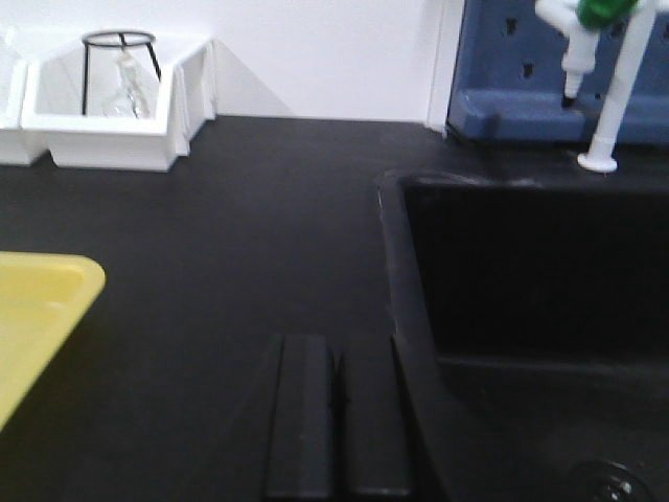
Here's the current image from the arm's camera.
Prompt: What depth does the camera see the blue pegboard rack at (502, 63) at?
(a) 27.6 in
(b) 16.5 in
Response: a

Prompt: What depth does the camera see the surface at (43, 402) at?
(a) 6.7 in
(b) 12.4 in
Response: b

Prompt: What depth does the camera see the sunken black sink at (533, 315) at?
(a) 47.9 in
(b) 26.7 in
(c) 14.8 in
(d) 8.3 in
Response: b

